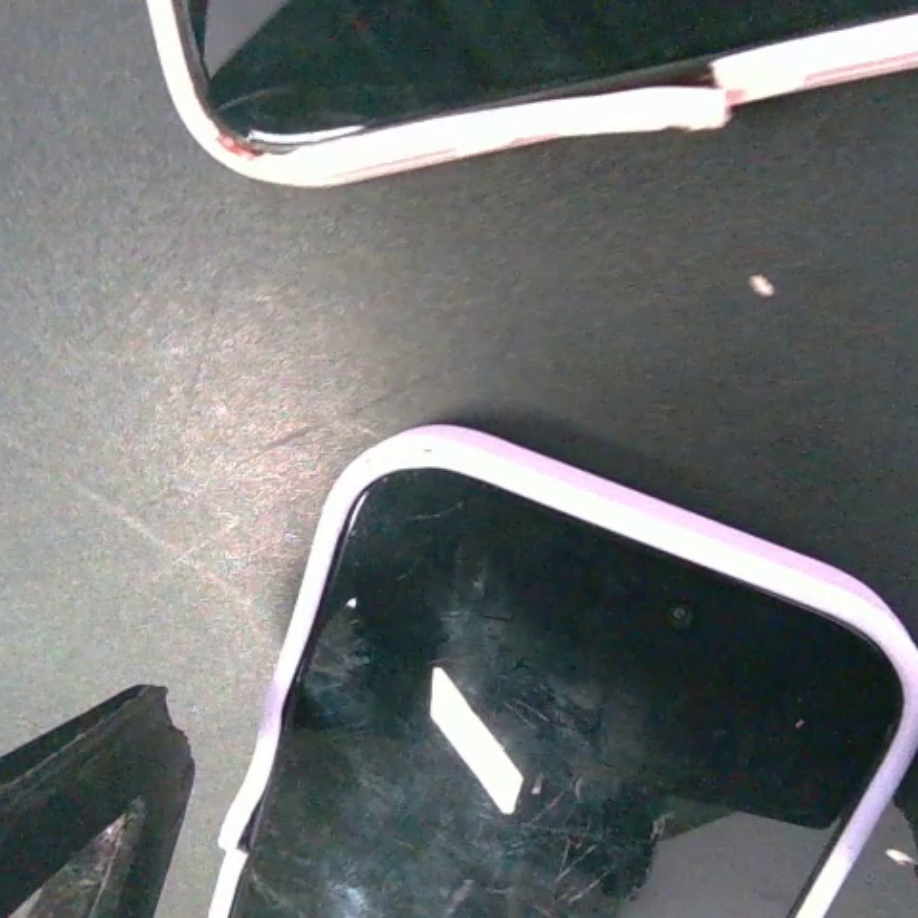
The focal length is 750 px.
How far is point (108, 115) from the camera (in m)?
0.100
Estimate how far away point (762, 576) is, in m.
0.088
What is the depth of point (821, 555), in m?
0.093
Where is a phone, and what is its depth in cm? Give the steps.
Location: (565, 697)
Endpoints: (281, 654), (865, 838)
Size in the image = √((865 - 281)² + (838 - 654)²) = 612 px
Real size ≈ 8.0 cm
Depth = focal length · real size / size in the image = 750 · 8.0 / 612 = 9.8 cm
